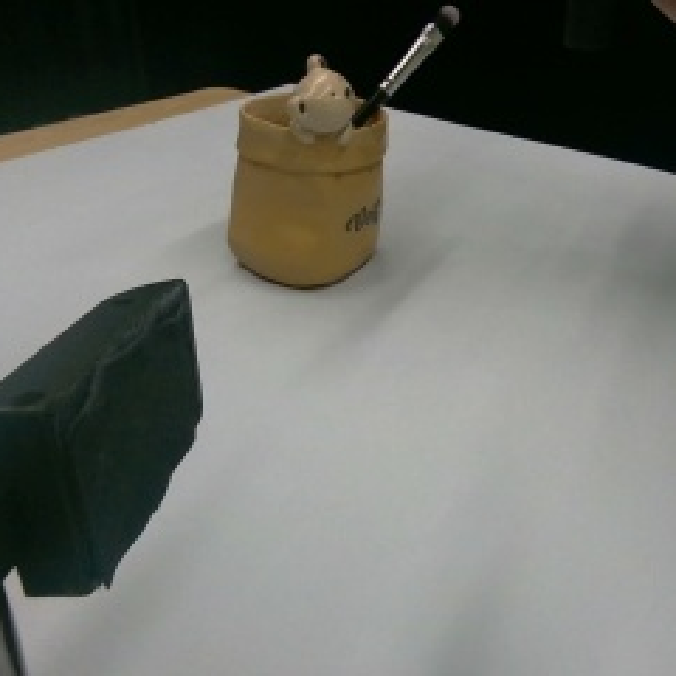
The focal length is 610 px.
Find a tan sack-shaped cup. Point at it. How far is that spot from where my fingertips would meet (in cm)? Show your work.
Where the fingertips would meet: at (457, 349), depth ≈ 11.2 cm
Tan sack-shaped cup: at (305, 212), depth ≈ 29.0 cm
Ahead = object depth − fingertip depth = 29.0 − 11.2 = 17.8 cm
Right of the fingertips ≈ -5.6 cm
Down from the fingertips ≈ -6.2 cm
Straight-line distance = √(ahead² + right² + down²) = √(17.8² + (-5.6)² + (-6.2)²) = 19.7 cm
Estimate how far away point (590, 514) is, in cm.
21.1
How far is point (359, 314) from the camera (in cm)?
30.1
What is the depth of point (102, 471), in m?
0.072
